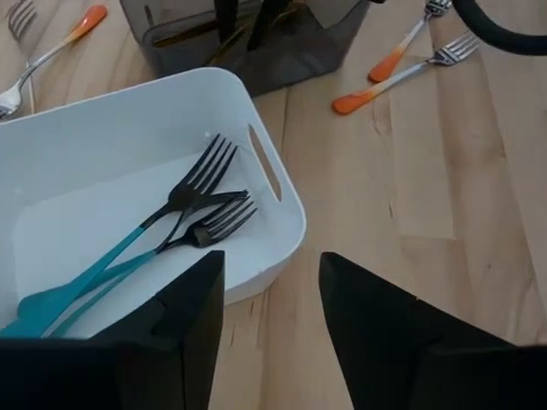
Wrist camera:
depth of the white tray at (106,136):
24.8cm
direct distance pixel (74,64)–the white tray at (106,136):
14.8cm
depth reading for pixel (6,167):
23.3cm
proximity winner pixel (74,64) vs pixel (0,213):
pixel (0,213)
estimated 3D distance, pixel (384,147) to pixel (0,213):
29.6cm
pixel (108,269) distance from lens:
24.5cm
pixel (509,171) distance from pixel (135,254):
30.0cm
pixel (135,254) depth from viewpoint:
25.5cm
